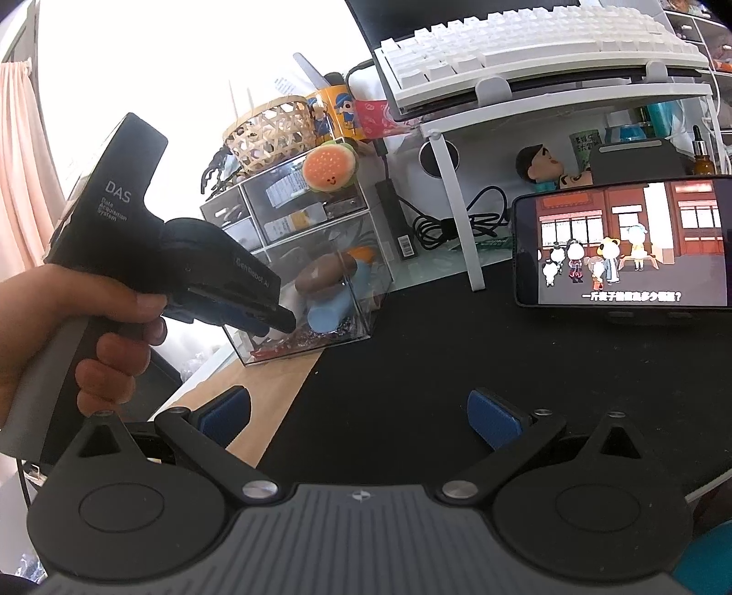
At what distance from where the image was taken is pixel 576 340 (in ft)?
0.551

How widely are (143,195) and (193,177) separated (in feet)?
1.693

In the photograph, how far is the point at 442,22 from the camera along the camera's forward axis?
13.01 inches

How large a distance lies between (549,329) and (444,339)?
0.074 meters

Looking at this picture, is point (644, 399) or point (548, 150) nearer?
point (644, 399)

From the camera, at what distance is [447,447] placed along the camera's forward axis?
0.141 meters

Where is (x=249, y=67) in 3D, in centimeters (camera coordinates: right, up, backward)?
(-19.5, 41.7, -45.2)

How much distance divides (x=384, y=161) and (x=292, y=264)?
0.631ft

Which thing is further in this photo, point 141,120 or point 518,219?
point 518,219

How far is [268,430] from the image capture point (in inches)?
8.15

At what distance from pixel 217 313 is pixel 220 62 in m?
0.532

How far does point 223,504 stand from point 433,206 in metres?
0.500

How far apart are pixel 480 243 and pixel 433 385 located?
0.270 meters

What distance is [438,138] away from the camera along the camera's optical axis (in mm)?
240

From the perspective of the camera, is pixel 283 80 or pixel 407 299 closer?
pixel 407 299

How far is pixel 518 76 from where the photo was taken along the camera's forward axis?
199 millimetres

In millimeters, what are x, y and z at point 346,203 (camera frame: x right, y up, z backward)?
(-18, 123, -384)

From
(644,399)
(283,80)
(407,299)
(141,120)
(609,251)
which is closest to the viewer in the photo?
(644,399)

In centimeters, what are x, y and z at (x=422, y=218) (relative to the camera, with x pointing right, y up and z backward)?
(8.8, 13.3, -48.2)

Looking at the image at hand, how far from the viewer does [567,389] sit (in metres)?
0.139

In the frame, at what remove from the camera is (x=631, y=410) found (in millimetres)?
108

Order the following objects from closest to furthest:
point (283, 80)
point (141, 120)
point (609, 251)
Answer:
point (141, 120) < point (609, 251) < point (283, 80)

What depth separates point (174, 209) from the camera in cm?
59.5
